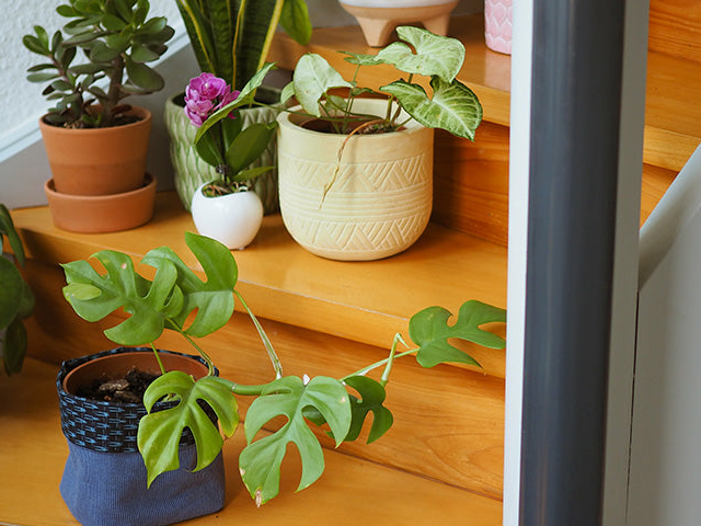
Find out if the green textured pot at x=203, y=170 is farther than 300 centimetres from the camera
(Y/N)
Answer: N
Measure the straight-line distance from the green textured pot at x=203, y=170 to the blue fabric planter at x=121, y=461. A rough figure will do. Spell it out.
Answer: thirty-seven centimetres
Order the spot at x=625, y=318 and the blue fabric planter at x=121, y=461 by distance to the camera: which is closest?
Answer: the spot at x=625, y=318
